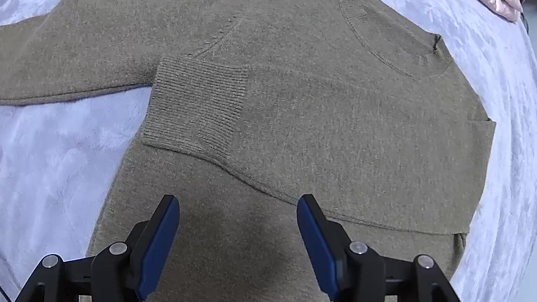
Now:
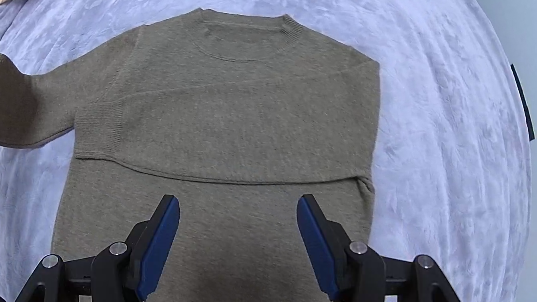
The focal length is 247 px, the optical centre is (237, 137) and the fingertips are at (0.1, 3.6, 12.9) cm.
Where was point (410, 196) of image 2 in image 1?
[477, 251]
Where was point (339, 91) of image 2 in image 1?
[468, 142]
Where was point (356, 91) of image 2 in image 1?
[480, 148]
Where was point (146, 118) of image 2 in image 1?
[282, 108]
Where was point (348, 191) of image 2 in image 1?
[449, 242]
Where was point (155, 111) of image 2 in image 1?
[297, 102]
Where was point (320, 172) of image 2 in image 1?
[444, 225]
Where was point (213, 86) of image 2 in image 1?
[375, 93]
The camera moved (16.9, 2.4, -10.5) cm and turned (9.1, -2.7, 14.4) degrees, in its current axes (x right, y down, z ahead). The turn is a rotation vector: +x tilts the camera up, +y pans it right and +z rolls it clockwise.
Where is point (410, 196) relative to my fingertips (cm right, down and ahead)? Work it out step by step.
Same point in image 1: (477, 251)
Lens distortion: too large to triangulate
Estimated depth ≈ 26.3 cm
Right of the camera ≈ 23.1 cm
Down from the camera ≈ 7.8 cm
From the fingertips = (right, down, depth) - fingertips = (23.1, 7.8, 26.3) - (0.1, 3.6, 12.9) = (23.0, 4.2, 13.4) cm
Between the fingers? no
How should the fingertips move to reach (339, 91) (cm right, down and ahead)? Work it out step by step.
Same point in image 1: (468, 142)
Lens distortion: too large to triangulate
Estimated depth ≈ 31.0 cm
Right of the camera ≈ 13.8 cm
Down from the camera ≈ -6.3 cm
From the fingertips = (right, down, depth) - fingertips = (13.8, -6.3, 31.0) - (0.1, 3.6, 12.9) = (13.7, -9.9, 18.1) cm
Between the fingers? no
